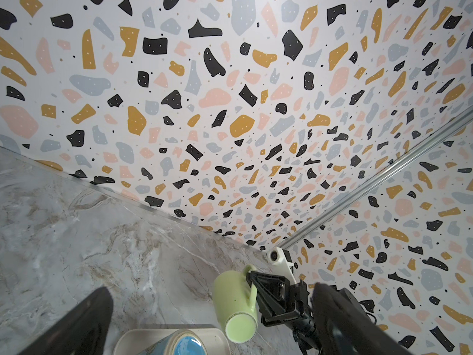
The hand-frame displacement from the fingertips to the mug at pixel <235, 301> is 4.3 cm right, 24.9 cm down and 17.3 cm forward.
